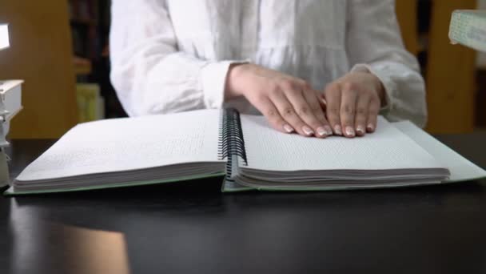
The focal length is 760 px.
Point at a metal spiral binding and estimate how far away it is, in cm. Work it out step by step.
Position in the image: (231, 139)
Edge pixels: (229, 179), (230, 108)
Apparent size = sqrt((230 - 229)^2 + (179 - 108)^2) = 71 px
True size ≈ 9.7 cm
Distance = focal length * true size / apparent size = 760 * 9.7 / 71 = 103.8 cm
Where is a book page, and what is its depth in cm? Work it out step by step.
Position in the image: (130, 145)
Edge pixels: (18, 175), (218, 129)
Apparent size = sqrt((218 - 18)^2 + (175 - 129)^2) = 205 px
True size ≈ 27.9 cm
Distance = focal length * true size / apparent size = 760 * 27.9 / 205 = 103.4 cm
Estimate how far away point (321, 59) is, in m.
1.507
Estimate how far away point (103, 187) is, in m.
0.952
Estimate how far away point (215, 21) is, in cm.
146.5
